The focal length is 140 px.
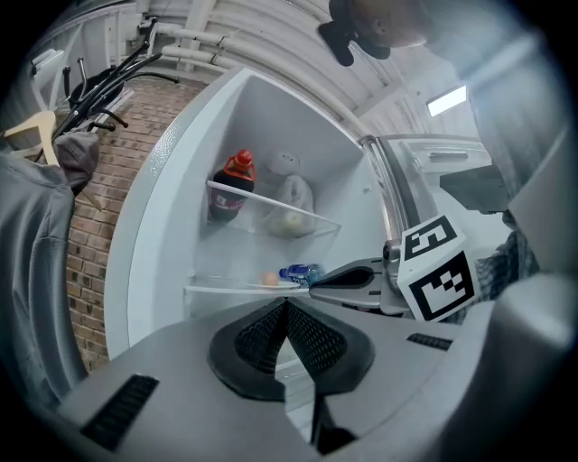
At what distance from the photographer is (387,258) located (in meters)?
0.135

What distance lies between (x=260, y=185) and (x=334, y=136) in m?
0.326

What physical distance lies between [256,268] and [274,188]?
32.9cm

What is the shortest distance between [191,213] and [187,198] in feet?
0.168

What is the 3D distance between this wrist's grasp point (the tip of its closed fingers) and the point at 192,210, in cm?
18.5

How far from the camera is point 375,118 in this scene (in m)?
1.237

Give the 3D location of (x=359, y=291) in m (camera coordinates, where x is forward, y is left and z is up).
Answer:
(0.136, -0.082, -0.069)

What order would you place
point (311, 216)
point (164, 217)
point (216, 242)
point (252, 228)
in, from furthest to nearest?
point (252, 228) → point (216, 242) → point (311, 216) → point (164, 217)

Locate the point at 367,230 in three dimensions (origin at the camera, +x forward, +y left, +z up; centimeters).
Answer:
(35.1, -22.4, -0.2)

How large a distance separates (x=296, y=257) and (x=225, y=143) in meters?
0.501

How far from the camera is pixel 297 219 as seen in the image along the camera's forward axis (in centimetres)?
46.7

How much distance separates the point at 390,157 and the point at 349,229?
24.8 cm

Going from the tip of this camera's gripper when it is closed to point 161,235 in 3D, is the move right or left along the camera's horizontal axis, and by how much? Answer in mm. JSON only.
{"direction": "left", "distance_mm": 96}

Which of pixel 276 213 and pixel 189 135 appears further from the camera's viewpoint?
pixel 276 213

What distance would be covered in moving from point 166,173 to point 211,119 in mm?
87

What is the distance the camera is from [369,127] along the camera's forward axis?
1359mm

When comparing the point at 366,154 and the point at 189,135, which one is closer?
the point at 189,135

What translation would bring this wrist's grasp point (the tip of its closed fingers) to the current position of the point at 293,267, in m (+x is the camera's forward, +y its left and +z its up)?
(0.374, -0.017, -0.084)

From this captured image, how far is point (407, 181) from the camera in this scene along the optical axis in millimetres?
269

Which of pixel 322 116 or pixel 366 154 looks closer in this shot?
pixel 322 116

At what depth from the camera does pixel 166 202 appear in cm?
8.1

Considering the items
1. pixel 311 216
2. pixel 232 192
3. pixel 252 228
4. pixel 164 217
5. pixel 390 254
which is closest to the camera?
pixel 164 217

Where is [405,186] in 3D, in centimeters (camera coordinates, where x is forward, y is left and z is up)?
(27.2, -29.9, 11.0)

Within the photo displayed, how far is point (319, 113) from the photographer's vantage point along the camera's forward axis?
27.7cm

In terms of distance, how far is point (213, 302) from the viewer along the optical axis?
0.397 m

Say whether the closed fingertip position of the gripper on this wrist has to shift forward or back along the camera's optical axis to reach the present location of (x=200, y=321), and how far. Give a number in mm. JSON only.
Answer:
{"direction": "back", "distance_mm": 53}

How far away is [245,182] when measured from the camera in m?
0.290
